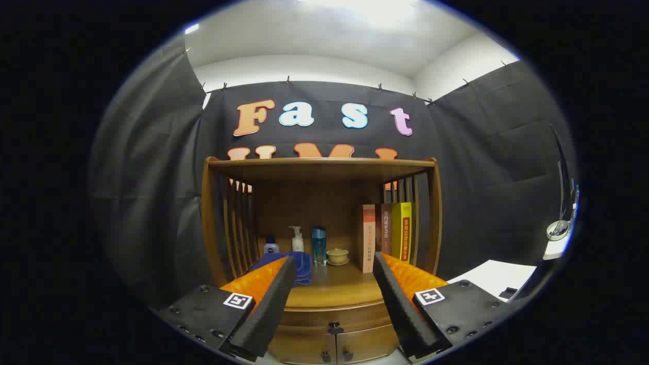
Q1. Let me know the depth of the point at (221, 276). Use centimeters. Return JSON.
A1. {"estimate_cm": 27.3}

Q2. In this picture, how far from the camera is the point at (272, 118)? Use centimeters. Return JSON.
A2. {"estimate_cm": 96.9}

Q3. Tell me which of the point at (318, 280) and the point at (350, 196) is more distant from the lens. Return JSON.
A3. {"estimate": "point at (350, 196)"}

